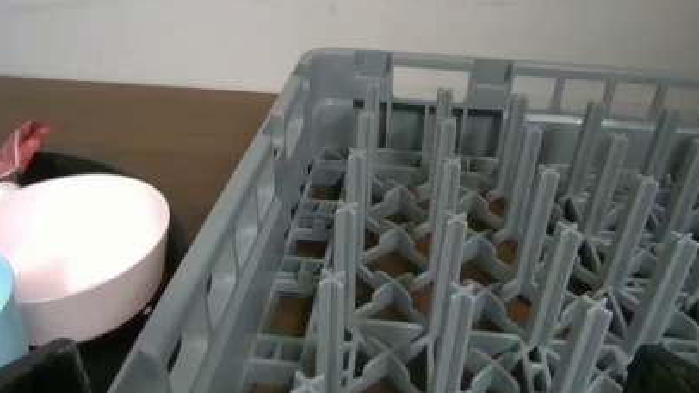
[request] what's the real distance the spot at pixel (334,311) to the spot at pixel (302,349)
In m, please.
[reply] 0.067
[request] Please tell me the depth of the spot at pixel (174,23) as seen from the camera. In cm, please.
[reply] 59.9
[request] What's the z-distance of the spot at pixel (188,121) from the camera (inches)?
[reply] 22.3
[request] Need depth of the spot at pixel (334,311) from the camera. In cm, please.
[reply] 24.1
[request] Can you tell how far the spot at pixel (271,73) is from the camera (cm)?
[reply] 62.1
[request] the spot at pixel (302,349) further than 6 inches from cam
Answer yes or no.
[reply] Yes
